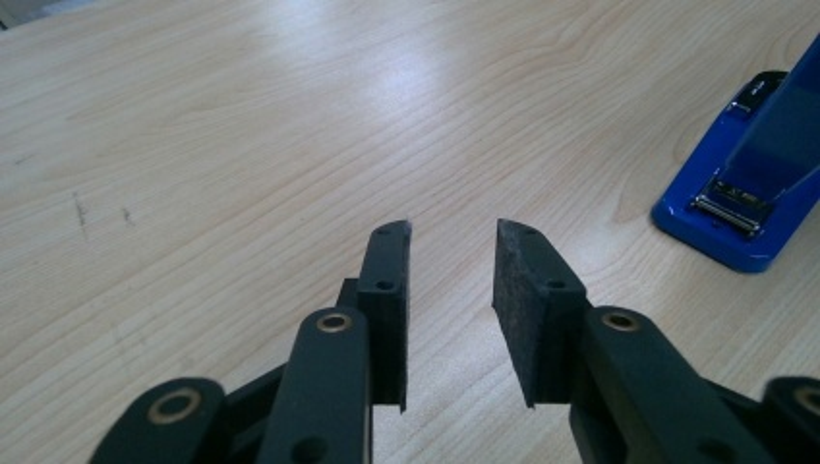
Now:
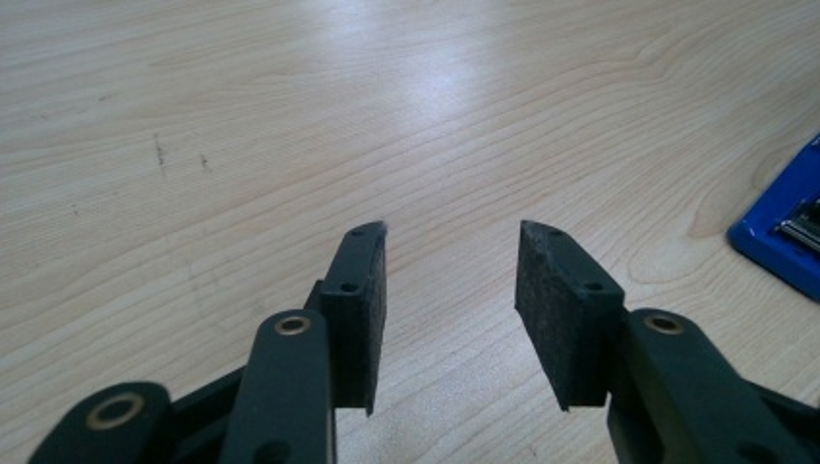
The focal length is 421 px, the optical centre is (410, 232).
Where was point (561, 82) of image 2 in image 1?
[484, 77]
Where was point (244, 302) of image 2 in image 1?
[173, 358]
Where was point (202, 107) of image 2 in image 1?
[122, 156]
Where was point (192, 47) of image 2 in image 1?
[109, 93]
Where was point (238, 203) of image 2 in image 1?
[163, 254]
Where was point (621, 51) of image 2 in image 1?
[542, 36]
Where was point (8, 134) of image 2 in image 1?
out of view
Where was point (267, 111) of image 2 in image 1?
[189, 151]
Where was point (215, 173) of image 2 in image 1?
[138, 225]
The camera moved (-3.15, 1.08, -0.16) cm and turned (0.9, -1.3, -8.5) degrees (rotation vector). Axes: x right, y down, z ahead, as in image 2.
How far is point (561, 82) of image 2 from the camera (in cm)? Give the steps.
In image 1: (484, 77)
Lens distortion: small
Without the rotation = (484, 77) rotated by (-0.9, 1.3, 8.5) degrees = (515, 97)
Disparity in x = 515 - 561 = -46 px
Pixels from centre = 515 - 410 = 105 px
Depth = (focal length * move right - pixels from centre * move ahead) / disparity = (421 * (-3.15) - 105 * (-0.16)) / (-46) = (-1326.15 - (-16.8)) / (-46) = -1309.35 / (-46) = 28.5 cm
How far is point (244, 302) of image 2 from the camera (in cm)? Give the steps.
In image 1: (173, 358)
Lens distortion: small
Without the rotation = (173, 358) rotated by (-0.9, 1.3, 8.5) degrees = (168, 328)
Disparity in x = 168 - 244 = -76 px
Pixels from centre = 168 - 410 = -242 px
Depth = (focal length * move right - pixels from centre * move ahead) / disparity = (421 * (-3.15) - (-242) * (-0.16)) / (-76) = (-1326.15 - 38.72) / (-76) = -1364.87 / (-76) = 18.0 cm
